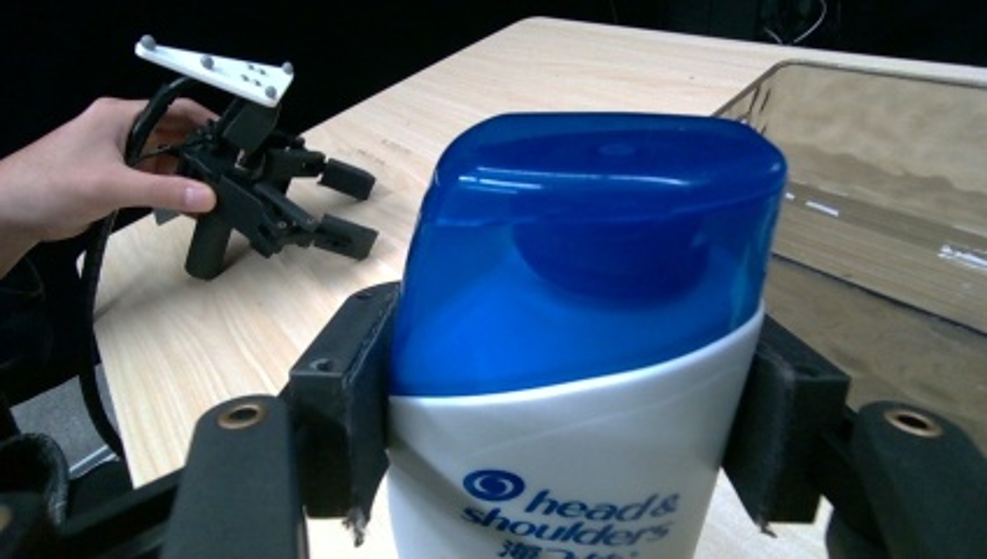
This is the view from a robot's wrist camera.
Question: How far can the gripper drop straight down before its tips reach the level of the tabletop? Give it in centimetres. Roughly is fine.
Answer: 13cm

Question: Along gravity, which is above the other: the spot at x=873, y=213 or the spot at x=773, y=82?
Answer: The spot at x=773, y=82

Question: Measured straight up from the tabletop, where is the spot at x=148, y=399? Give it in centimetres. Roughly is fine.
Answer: 0cm

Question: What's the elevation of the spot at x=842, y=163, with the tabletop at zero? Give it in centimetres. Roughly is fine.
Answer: 2cm

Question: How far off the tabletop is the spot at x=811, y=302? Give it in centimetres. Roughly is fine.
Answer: 6cm

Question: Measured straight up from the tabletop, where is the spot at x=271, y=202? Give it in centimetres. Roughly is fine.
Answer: 6cm

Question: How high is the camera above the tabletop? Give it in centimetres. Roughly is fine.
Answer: 21cm

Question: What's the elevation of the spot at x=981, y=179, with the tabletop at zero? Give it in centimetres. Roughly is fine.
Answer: 3cm

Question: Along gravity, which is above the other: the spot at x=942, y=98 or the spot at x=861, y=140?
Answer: The spot at x=942, y=98

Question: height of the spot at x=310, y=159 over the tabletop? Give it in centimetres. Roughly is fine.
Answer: 5cm

